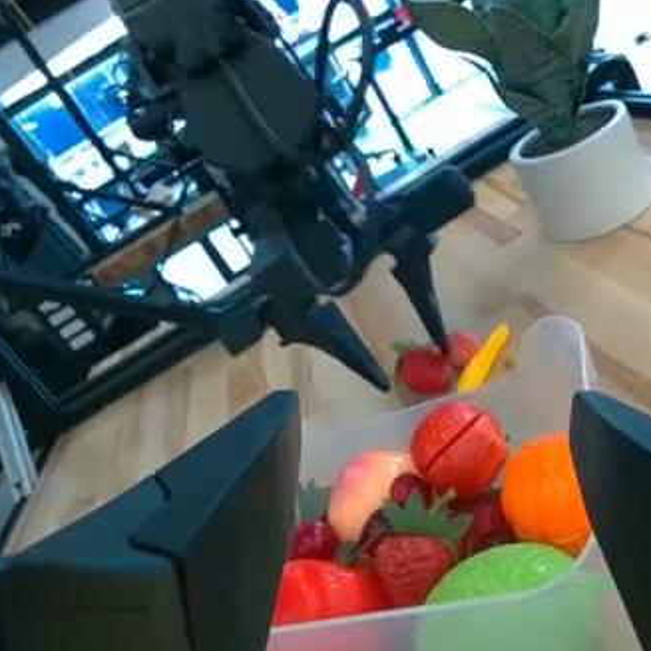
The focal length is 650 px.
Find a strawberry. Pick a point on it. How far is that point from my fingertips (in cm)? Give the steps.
Where the fingertips would meet: pixel (452, 419), depth: about 10.9 cm
Strawberry: pixel (415, 552), depth: about 26.6 cm
Ahead = object depth - fingertip depth = 26.6 - 10.9 = 15.7 cm
Right of the fingertips: about 0.0 cm
Down from the fingertips: about 8.2 cm
Distance = sqrt(ahead^2 + right^2 + down^2) = sqrt(15.7^2 + 0.0^2 + 8.2^2) = 17.7 cm
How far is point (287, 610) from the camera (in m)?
0.26
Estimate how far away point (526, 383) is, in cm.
31.5
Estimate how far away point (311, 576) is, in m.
0.26
